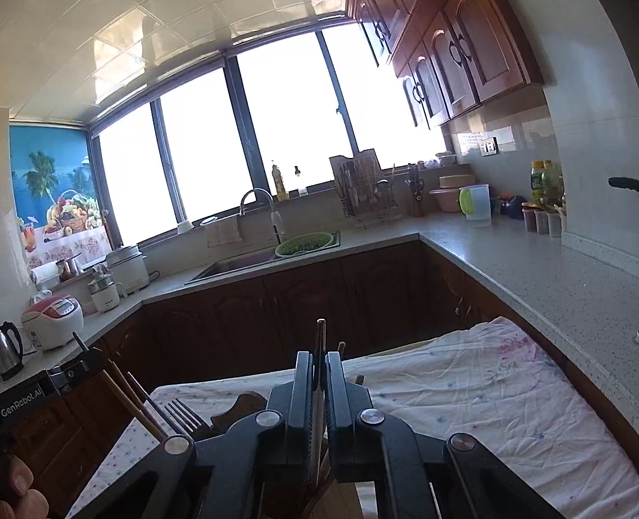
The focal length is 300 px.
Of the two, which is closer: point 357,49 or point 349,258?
point 349,258

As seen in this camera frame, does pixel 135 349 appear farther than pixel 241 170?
No

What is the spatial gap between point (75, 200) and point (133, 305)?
3.721ft

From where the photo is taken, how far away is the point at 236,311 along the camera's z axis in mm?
1327

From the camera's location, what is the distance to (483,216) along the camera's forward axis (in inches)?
40.51

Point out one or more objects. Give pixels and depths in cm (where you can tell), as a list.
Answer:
- kettle (6, 347)
- grey counter (524, 280): 51.8 cm
- thin dark metal utensil (319, 339)
- rice cooker (54, 318)
- fork (184, 418)

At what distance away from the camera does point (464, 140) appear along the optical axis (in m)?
1.549

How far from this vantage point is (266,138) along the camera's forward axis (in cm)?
183.8

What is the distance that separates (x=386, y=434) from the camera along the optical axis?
0.217ft

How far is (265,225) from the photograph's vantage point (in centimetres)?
175.3

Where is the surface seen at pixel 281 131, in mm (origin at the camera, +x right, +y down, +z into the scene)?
(-245, -848, 1823)

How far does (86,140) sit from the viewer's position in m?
1.741

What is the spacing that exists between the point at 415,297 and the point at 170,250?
1599mm

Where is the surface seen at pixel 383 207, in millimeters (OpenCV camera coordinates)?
(338, -280, 1534)

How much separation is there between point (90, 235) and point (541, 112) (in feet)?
9.022

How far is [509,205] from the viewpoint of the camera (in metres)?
1.033

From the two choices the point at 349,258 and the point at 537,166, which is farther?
the point at 349,258

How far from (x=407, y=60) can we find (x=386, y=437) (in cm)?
171.4
